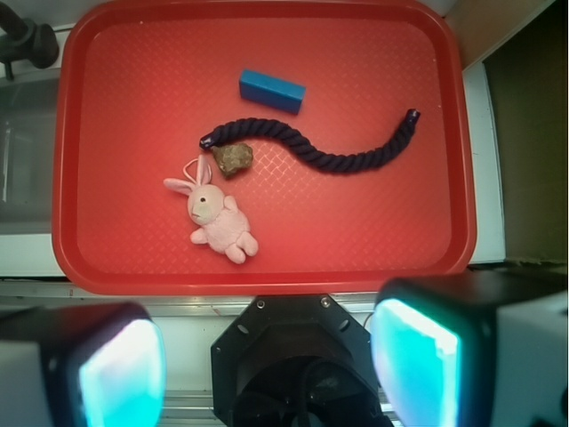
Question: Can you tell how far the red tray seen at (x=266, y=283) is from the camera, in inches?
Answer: 10.5

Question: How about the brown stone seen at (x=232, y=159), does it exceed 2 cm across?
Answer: yes

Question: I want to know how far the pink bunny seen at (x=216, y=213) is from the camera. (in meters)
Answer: 0.254

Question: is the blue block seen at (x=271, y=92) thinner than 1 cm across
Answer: no

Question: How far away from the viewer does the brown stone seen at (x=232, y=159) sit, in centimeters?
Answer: 26.7

